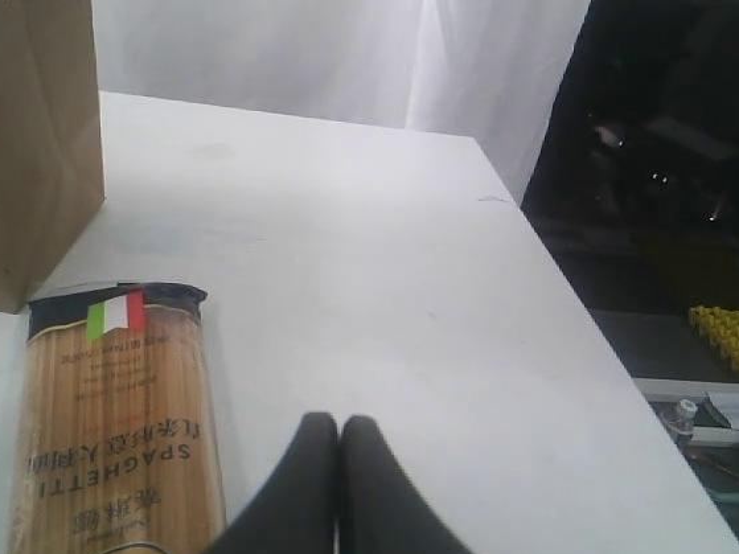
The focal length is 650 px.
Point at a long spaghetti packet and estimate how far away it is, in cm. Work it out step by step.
Location: (110, 438)
Edge pixels: (16, 458), (217, 458)
Size in the image = 217 - 16 = 201 px
True size ≈ 8.8 cm
Depth = focal length × true size / size in the image = 650 × 8.8 / 201 = 28.5 cm
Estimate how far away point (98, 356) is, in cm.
33.5
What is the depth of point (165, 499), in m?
0.265
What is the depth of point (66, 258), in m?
0.451
